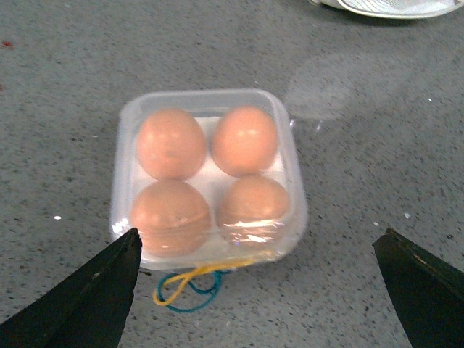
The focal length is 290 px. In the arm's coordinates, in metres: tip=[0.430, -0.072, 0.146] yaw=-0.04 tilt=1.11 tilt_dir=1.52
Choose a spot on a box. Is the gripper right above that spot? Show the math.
Box: pixel (134, 183)
Spot straight below the gripper: (236, 295)
Gap right in the image: about -0.056 m
Gap up in the image: about 0.039 m
Image right, in the arm's axes = (cos(yaw), sin(yaw)) = (cos(-0.04), sin(-0.04)) = (0.999, -0.040)
Image up, in the arm's axes = (-sin(yaw), cos(yaw)) = (0.040, 0.999)
Move = gap right * image right + gap up * image up = -0.056 * (0.999, -0.040) + 0.039 * (0.040, 0.999) = (-0.054, 0.041) m
Goal = tip + move = (0.430, -0.072) + (-0.054, 0.041) = (0.376, -0.031) m
Length of the move = sqrt((-0.054)^2 + 0.041^2) = 0.068 m
Lined up (within 0.02 m)? 0.068 >= 0.02, so no
